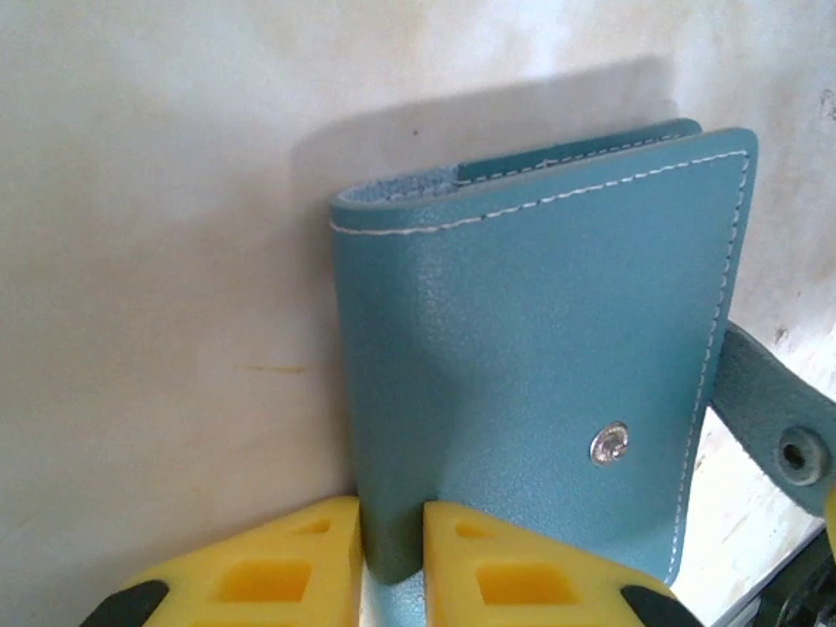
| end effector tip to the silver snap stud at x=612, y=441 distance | 4.4 centimeters. |
